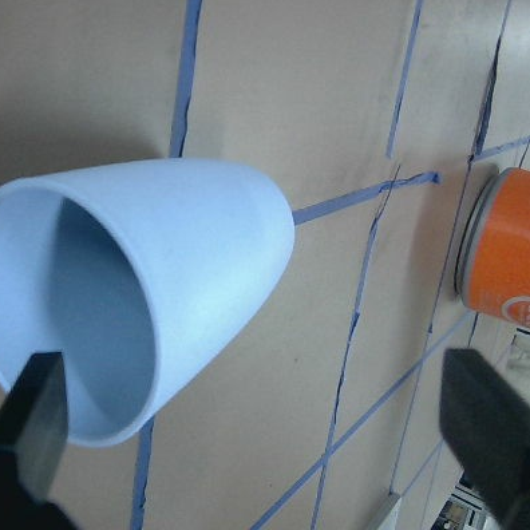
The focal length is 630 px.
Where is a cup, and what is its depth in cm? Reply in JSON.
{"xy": [171, 269], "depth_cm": 16.5}
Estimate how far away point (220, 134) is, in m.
0.29
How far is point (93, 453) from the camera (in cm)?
27.7
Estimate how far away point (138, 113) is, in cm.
24.2
